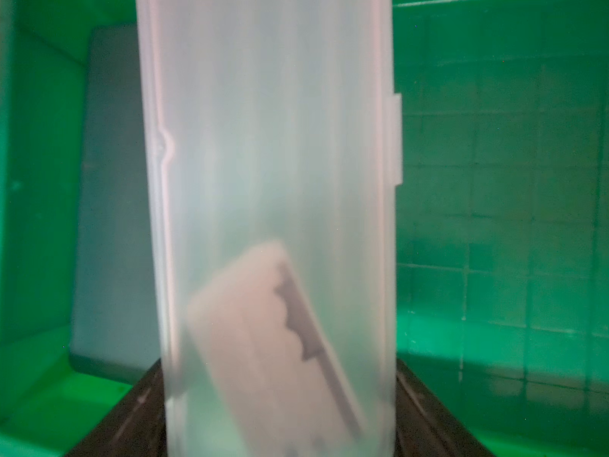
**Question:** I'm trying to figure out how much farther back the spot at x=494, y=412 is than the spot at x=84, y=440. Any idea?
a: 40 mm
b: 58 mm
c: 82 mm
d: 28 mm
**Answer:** c

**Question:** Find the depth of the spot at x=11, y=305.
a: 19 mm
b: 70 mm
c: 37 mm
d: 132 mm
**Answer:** d

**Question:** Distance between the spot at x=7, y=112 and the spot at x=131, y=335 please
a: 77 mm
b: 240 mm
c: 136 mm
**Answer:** c

